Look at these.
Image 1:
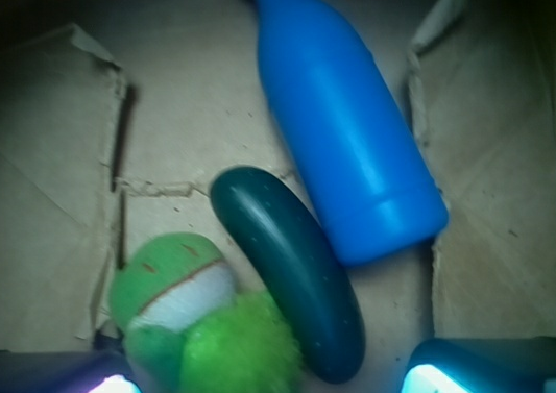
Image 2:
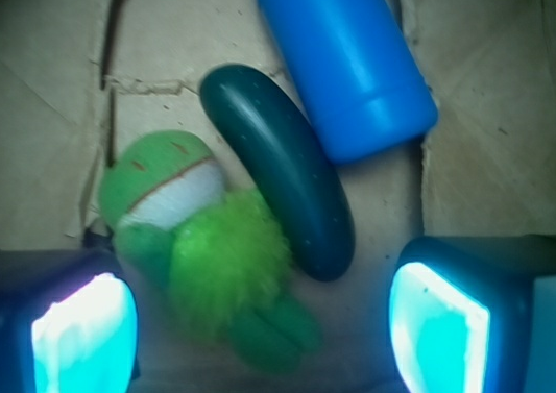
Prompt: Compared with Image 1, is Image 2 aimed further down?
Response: yes

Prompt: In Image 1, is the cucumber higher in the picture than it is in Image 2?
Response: no

